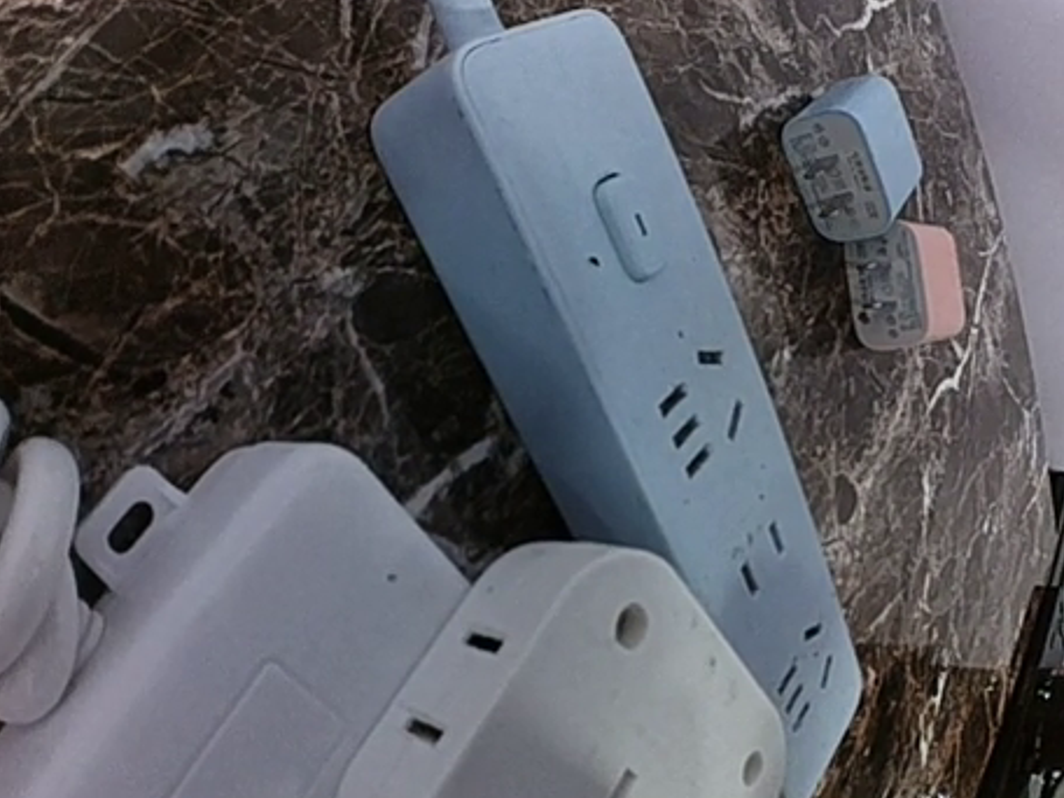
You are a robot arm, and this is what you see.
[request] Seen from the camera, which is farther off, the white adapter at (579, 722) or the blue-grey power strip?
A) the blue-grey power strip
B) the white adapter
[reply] A) the blue-grey power strip
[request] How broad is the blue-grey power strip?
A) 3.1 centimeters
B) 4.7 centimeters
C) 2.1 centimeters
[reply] B) 4.7 centimeters
